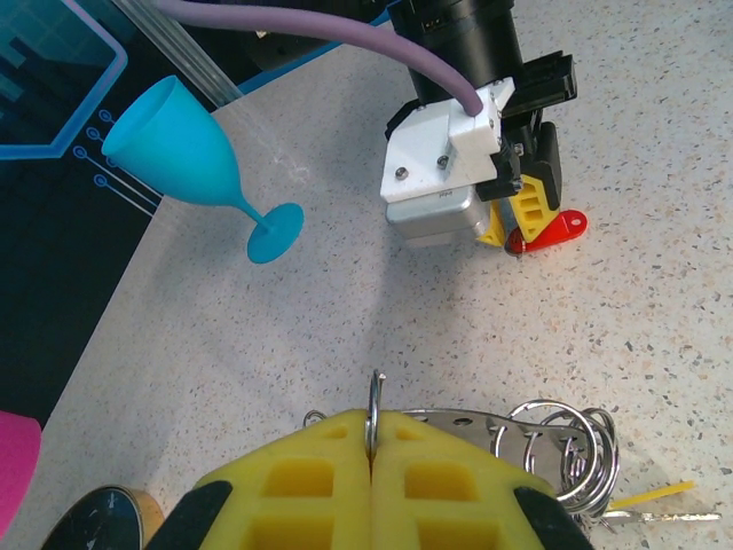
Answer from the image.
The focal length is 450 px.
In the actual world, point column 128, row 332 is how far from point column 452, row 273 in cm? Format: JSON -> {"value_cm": 40.9}
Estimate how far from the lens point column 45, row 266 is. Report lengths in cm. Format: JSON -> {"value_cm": 54.5}
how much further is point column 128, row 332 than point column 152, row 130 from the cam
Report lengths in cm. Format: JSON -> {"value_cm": 20.3}
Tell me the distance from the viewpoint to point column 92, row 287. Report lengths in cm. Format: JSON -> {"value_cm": 58.8}
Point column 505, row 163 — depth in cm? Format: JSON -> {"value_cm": 17.7}
